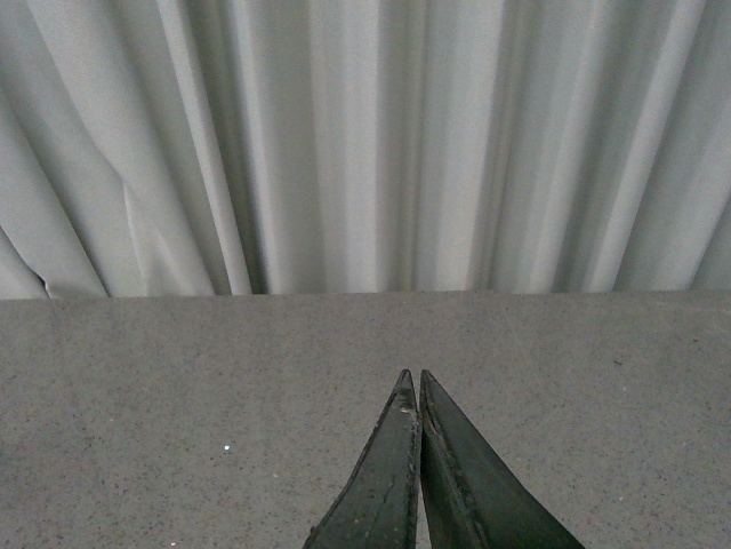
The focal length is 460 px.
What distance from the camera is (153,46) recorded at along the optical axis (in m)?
0.50

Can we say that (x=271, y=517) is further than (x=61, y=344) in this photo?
No

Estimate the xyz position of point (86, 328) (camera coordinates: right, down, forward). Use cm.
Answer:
(-36.1, 6.3, 58.3)

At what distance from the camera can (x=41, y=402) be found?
0.47 m

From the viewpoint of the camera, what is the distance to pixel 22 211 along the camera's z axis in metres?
0.55

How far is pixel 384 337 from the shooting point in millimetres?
566

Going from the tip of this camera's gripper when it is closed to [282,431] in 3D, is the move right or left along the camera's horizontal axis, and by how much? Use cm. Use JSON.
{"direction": "left", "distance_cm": 8.9}

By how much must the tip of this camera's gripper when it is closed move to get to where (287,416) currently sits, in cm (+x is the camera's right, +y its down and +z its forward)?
(-8.7, 11.5, 35.6)

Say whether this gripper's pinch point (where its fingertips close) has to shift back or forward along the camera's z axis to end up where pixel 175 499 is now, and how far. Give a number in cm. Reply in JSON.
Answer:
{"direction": "forward", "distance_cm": 27.9}

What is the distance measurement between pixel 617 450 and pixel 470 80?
1.357 ft

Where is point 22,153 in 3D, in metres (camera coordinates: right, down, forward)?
(-0.396, -0.145, 0.519)

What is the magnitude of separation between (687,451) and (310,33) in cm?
59.1

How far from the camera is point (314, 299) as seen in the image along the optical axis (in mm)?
643

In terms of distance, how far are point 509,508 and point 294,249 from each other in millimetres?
607

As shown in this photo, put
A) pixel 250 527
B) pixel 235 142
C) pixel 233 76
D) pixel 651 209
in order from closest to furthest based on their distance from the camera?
1. pixel 250 527
2. pixel 233 76
3. pixel 235 142
4. pixel 651 209

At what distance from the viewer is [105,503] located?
37.6 cm

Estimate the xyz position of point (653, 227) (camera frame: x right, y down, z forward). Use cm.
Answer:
(40.7, -7.5, 63.7)

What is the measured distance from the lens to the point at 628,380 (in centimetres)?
49.8

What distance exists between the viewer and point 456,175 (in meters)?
0.59

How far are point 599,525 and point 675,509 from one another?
7.0 centimetres

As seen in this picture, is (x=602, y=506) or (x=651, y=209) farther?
(x=651, y=209)

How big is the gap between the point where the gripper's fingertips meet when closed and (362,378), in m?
0.41

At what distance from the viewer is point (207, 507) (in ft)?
1.23

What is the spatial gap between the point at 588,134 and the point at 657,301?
263 mm

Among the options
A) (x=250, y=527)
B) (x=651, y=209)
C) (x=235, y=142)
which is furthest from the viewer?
(x=651, y=209)

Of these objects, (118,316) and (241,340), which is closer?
(241,340)

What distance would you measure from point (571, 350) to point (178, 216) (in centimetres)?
51.7
